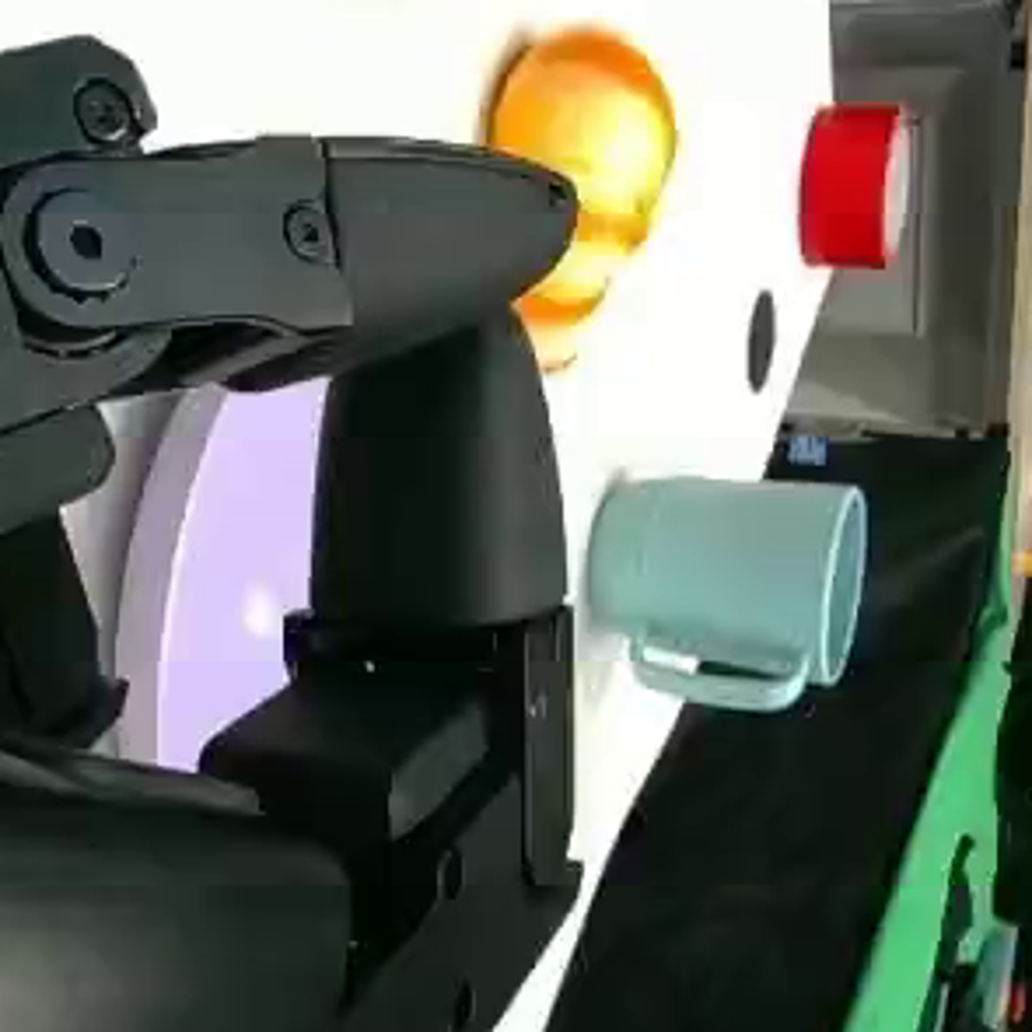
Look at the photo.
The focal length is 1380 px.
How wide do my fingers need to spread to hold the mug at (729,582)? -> ~11.2 centimeters.
